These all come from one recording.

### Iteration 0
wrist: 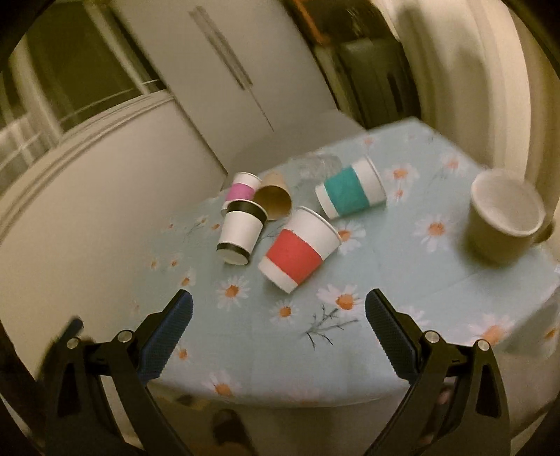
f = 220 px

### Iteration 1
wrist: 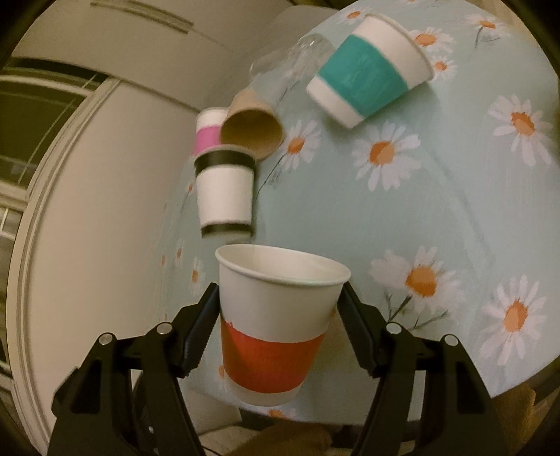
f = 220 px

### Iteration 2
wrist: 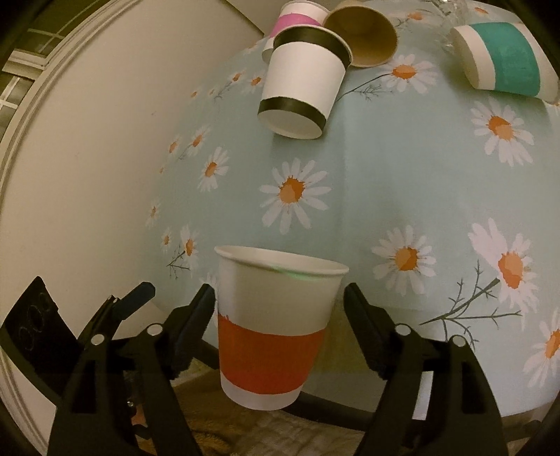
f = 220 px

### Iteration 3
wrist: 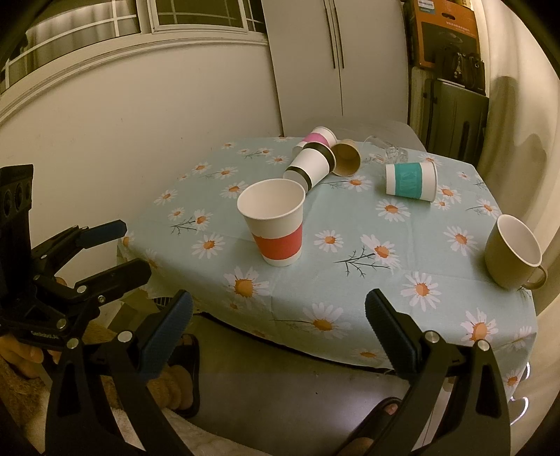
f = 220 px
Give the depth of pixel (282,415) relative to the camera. 418 mm
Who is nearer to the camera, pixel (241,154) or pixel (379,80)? Pixel (241,154)
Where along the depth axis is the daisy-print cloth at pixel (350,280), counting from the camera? 238 mm
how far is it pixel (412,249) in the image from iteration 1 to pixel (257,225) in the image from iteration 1 159 mm
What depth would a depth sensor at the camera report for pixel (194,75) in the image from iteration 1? 1065 mm
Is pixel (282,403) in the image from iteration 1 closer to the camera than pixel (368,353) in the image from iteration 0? Yep
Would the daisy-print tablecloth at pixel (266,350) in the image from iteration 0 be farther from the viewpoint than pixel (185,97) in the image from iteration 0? Nope
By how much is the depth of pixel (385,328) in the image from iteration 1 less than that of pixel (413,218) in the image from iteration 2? 39 mm
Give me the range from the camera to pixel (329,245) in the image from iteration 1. 166 mm
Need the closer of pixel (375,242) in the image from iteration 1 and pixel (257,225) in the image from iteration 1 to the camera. Pixel (375,242) in the image from iteration 1
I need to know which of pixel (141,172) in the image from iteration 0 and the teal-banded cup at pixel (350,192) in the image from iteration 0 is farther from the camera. Pixel (141,172) in the image from iteration 0
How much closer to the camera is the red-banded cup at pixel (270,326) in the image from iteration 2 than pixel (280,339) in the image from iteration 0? 143 mm
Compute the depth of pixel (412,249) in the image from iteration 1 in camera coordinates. 119 mm
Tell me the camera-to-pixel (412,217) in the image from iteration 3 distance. 296 mm
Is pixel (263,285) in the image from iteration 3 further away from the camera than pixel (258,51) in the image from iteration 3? Nope
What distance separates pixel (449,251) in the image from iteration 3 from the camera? 234 mm
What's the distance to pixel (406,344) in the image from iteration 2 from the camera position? 61 mm
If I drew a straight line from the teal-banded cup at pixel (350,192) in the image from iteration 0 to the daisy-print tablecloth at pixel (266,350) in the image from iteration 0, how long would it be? 226 mm
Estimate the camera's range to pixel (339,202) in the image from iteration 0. 281 mm
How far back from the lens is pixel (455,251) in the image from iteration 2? 92 mm
